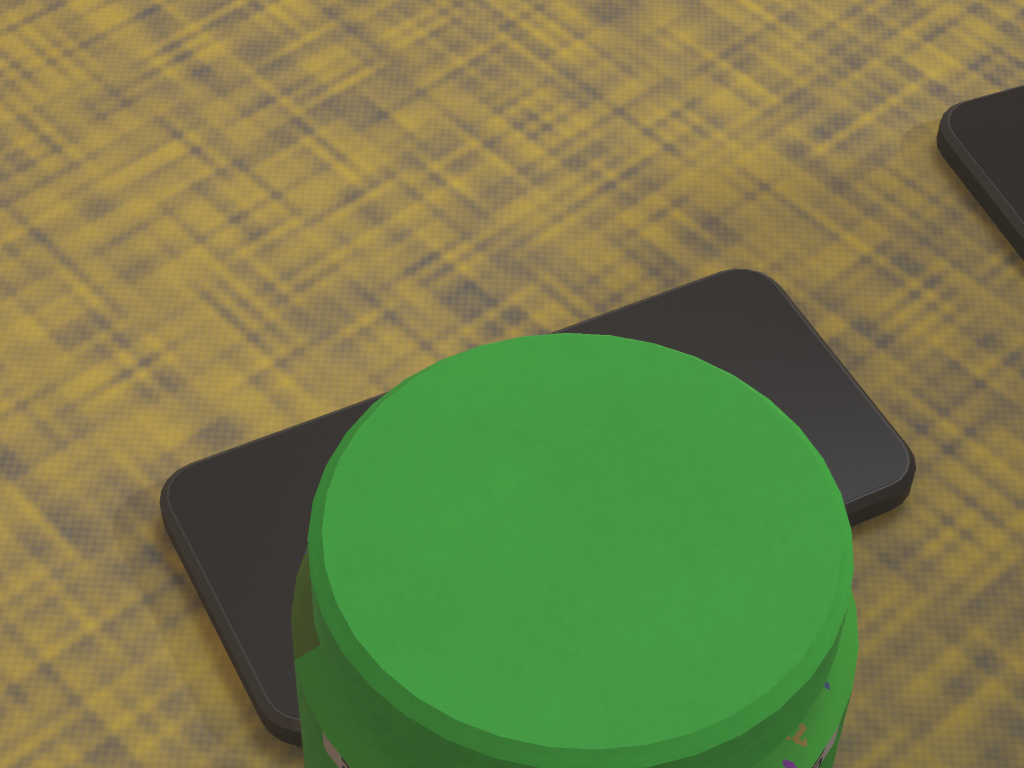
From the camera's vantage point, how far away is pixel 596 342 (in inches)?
12.39

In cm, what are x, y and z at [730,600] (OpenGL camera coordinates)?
(2.9, -2.8, -28.5)

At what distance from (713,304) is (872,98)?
0.089 meters

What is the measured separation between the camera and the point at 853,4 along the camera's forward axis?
0.545 metres

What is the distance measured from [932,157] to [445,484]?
0.247 m

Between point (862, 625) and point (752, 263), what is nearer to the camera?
point (862, 625)

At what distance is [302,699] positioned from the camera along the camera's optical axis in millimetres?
303

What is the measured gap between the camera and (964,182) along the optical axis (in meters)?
0.500

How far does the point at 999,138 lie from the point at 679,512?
0.237 m

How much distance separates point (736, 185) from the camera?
19.73 inches

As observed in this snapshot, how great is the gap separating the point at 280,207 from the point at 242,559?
10.5 cm

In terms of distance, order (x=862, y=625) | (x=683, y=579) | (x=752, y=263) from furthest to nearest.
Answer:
(x=752, y=263), (x=862, y=625), (x=683, y=579)

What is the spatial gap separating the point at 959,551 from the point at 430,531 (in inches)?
6.85

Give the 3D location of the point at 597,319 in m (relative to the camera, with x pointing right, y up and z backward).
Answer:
(0.018, 0.014, -0.461)

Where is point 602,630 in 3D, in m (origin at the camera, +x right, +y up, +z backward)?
(0.012, -0.032, -0.282)

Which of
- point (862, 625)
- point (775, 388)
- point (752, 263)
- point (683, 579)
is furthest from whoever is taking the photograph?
point (752, 263)

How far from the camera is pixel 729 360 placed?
45.4 centimetres

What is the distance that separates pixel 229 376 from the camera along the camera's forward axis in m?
0.459

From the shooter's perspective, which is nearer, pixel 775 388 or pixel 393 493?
pixel 393 493

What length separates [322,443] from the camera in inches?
17.21

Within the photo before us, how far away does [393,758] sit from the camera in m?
0.287

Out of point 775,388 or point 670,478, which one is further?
point 775,388

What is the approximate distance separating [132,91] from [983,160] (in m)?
0.201
